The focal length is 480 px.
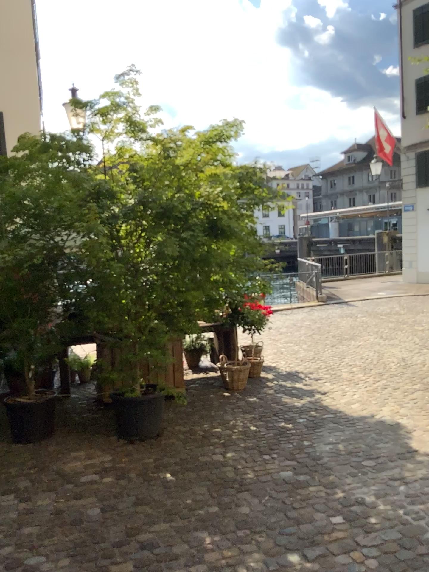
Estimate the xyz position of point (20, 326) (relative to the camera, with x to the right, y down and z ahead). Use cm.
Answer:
(-173, 37, 422)

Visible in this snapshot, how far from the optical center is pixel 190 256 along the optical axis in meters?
4.03

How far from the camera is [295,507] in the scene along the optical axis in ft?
9.66

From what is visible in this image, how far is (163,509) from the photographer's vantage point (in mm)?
2994

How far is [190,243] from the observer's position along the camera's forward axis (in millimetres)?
3949

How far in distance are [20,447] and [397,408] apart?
3593 mm

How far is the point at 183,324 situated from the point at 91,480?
5.05 ft

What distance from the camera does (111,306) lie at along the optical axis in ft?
13.5

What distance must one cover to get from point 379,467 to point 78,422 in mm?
2945

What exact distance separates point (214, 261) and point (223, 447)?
5.13ft

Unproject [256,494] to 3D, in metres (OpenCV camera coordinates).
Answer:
(0.27, 1.38, 3.14)

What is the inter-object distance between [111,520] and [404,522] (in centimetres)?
171

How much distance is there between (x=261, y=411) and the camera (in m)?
4.93

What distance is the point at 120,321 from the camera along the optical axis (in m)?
4.23

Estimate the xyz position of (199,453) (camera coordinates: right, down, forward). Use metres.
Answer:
(-0.13, 1.38, 3.87)

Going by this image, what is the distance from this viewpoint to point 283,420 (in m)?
4.62

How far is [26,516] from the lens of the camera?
9.71ft
